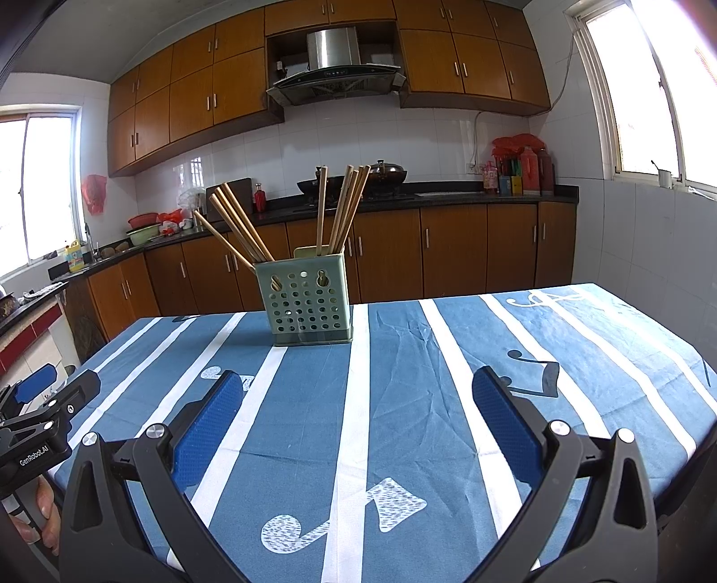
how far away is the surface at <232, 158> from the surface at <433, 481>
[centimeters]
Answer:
231.9 centimeters.
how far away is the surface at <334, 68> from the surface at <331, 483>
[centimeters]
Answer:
180.9 centimeters.
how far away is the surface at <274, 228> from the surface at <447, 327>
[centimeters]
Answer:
129.2 centimeters.
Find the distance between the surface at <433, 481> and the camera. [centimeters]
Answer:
19.0 centimeters.
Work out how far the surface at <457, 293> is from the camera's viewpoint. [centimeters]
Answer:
162.3 centimeters.
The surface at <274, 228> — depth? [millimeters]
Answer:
1492 millimeters.
